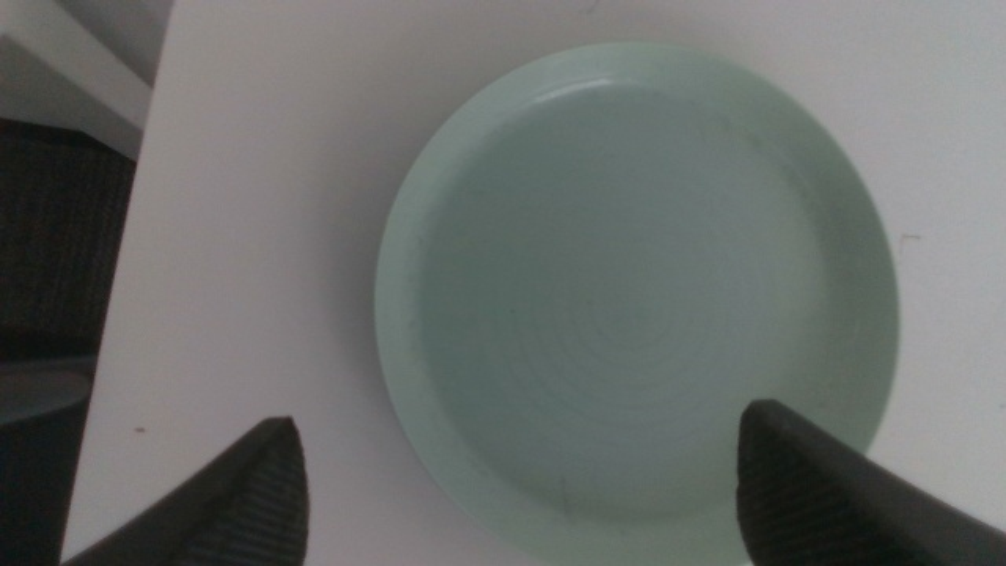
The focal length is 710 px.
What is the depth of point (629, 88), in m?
0.284
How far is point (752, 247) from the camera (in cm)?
27.8
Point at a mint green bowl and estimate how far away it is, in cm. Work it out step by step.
Location: (638, 283)
Edge pixels: (374, 304), (898, 304)
Apparent span = 898 − 374 = 524 px
Actual span ≈ 19.5 cm
Depth = focal length × actual span / apparent span = 710 × 19.5 / 524 = 26.4 cm
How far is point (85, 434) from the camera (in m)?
0.250
